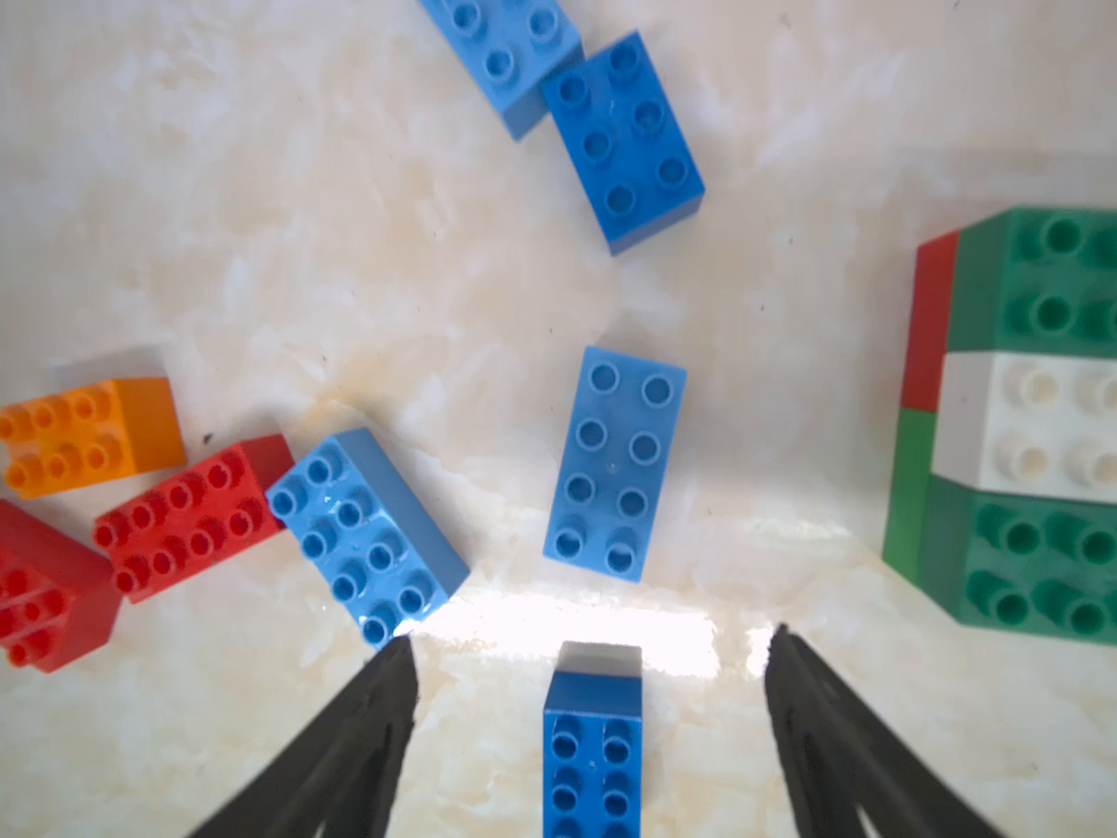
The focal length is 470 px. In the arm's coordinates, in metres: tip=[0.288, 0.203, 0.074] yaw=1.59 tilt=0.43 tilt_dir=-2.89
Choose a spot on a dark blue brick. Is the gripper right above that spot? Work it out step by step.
Dark blue brick: pixel (592, 746)
Spot straight below the gripper: (613, 583)
Offset right in the picture ≈ -0.006 m
Offset up in the picture ≈ -0.050 m
Picture right, in the arm's axes = (cos(yaw), sin(yaw)) = (cos(1.59), sin(1.59)) = (-0.019, 1.000)
Picture up, in the arm's axes = (-sin(yaw), cos(yaw)) = (-1.000, -0.019)
Move = offset right × picture right + offset up × picture up = -0.006 × (-0.019, 1.000) + (-0.050) × (-1.000, -0.019) = (0.050, -0.005) m
Target = tip + move = (0.288, 0.203) + (0.050, -0.005) = (0.338, 0.198) m
Distance to move = √(0.050² + (-0.005)²) = 0.050 m
Lined up (within 0.02 m)? 0.050 ≥ 0.02, so no
